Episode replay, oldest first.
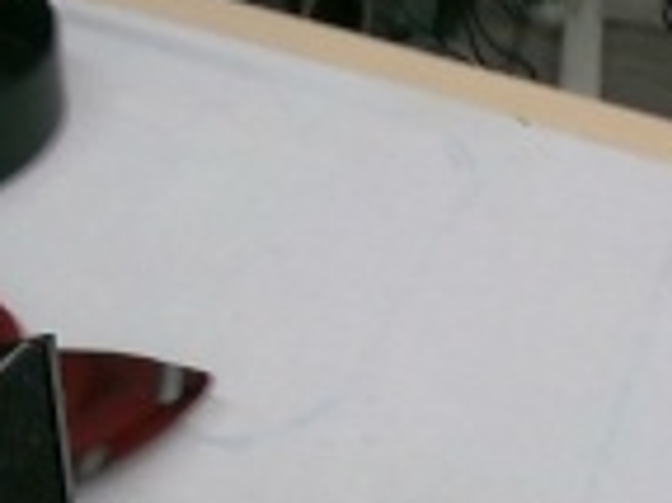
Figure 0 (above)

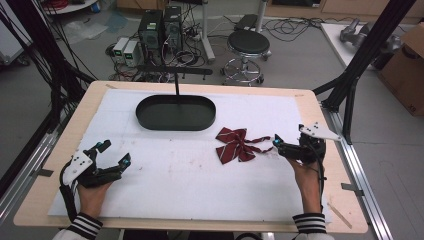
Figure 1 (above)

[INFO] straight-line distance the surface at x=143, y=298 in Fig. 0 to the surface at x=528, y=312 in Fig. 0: 11.5 centimeters
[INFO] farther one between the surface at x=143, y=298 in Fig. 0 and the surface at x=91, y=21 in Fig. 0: the surface at x=91, y=21 in Fig. 0
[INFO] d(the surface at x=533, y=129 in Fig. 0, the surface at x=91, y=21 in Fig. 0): 19.4 centimeters
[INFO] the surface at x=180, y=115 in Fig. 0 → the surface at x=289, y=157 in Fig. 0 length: 4.8 centimeters
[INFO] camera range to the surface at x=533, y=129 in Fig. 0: 39.6 centimeters
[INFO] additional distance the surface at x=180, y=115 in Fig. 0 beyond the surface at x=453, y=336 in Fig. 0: 9.2 centimeters
